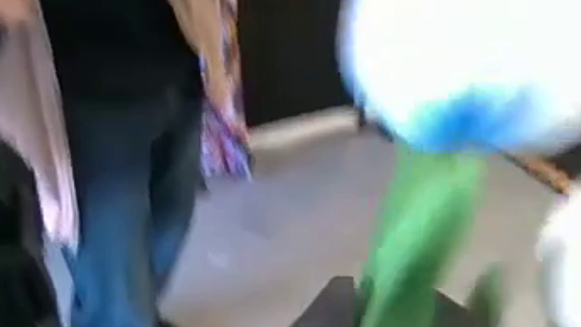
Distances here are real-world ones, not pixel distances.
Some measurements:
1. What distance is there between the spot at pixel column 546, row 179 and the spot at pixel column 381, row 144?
0.69 m.
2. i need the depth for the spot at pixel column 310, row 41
2.10 m.
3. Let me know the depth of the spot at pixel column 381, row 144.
2.41 m.
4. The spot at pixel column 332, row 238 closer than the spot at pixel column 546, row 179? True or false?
True.
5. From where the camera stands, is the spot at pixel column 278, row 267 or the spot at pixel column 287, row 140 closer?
The spot at pixel column 278, row 267.
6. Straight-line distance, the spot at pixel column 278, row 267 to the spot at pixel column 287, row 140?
0.76 m.
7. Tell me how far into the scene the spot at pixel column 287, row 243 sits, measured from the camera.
1.82 m.
